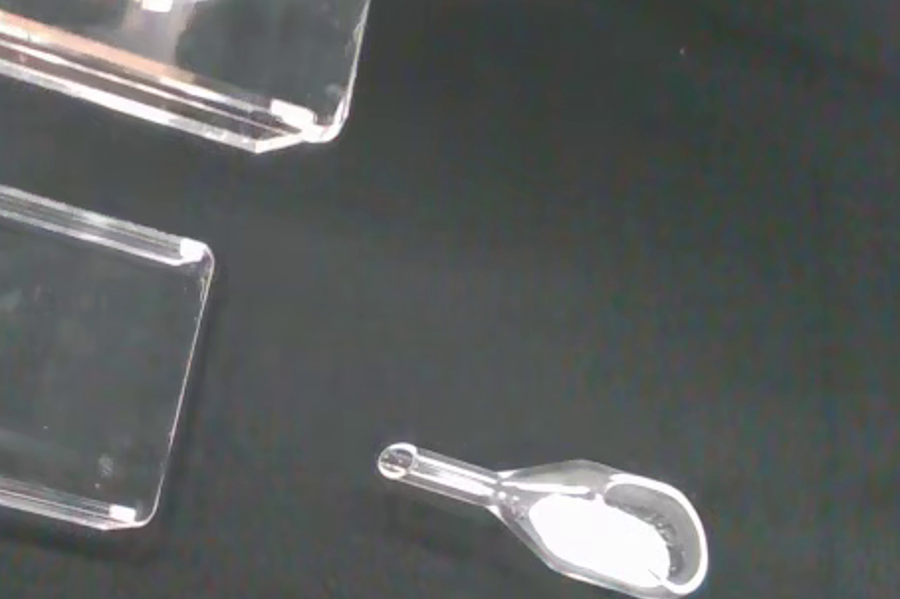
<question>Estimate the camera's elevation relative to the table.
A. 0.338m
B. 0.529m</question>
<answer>A</answer>
